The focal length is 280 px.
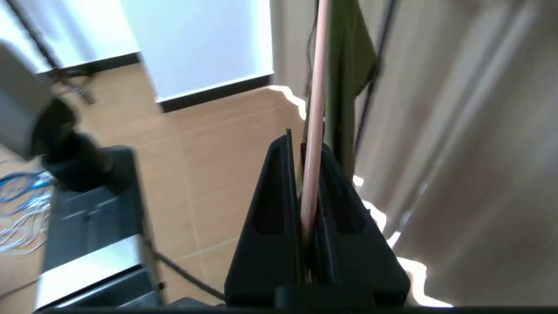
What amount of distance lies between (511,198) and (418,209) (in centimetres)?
34.7

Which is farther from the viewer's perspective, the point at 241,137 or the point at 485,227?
the point at 241,137

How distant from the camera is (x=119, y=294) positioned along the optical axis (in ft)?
1.268

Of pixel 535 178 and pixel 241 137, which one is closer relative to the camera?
pixel 535 178

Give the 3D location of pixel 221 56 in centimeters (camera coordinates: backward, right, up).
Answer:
(-187.4, -38.5, 69.3)

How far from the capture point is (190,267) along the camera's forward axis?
1263 mm

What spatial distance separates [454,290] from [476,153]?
1.835 ft

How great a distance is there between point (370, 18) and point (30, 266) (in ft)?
5.916

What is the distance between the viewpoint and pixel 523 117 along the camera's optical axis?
582 mm

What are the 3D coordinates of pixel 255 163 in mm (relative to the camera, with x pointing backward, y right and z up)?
(-1607, -139, -19)

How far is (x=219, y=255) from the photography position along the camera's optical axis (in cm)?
127.6

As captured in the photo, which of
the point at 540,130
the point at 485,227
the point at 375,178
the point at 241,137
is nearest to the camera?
the point at 540,130

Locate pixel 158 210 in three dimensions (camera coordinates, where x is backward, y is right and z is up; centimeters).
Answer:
(-148.8, -64.3, -26.7)

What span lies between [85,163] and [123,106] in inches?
75.16

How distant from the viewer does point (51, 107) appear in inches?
14.13

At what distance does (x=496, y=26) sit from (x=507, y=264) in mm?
598

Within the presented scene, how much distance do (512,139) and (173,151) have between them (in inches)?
64.10

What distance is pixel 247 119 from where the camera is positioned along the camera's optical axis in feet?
6.104

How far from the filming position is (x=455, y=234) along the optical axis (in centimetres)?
87.8

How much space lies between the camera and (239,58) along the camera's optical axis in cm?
192.6

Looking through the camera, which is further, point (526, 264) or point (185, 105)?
point (185, 105)

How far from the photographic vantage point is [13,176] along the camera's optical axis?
1.713 meters

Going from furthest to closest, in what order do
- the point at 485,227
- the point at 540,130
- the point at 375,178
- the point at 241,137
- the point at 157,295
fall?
1. the point at 241,137
2. the point at 375,178
3. the point at 485,227
4. the point at 540,130
5. the point at 157,295
